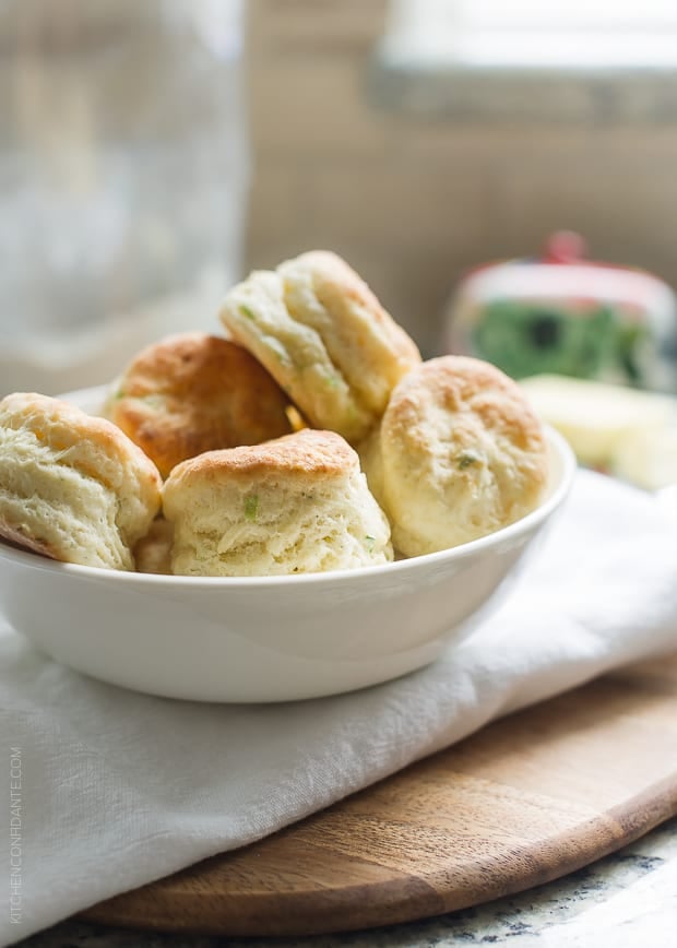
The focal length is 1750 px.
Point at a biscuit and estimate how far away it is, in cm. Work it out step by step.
Location: (275, 509)
Edge pixels: (166, 513), (378, 507)
Size in pixels = √((378 - 166)² + (513 - 507)²) = 212 px
Real size ≈ 6.0 cm
Distance = focal length × real size / size in pixels = 1750 × 6.0 / 212 = 49.5 cm
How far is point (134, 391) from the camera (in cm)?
56.9
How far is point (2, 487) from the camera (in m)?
0.489
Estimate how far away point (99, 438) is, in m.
0.496
